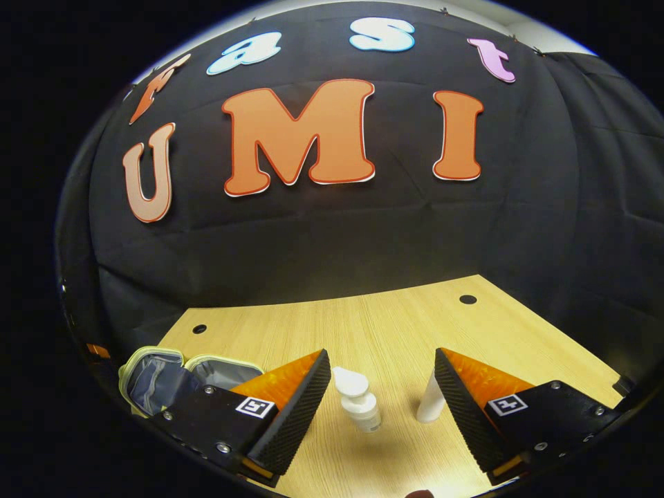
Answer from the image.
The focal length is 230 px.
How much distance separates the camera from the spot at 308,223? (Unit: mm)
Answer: Close to 550 mm.
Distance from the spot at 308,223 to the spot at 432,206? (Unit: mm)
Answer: Roughly 329 mm in a straight line.
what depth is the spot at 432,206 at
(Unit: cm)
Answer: I'd say 53.5 cm.
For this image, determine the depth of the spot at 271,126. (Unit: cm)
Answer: Roughly 42.9 cm from the viewpoint.
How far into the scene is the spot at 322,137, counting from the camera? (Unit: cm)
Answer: 44.8 cm or so.
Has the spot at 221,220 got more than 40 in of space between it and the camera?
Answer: Nope
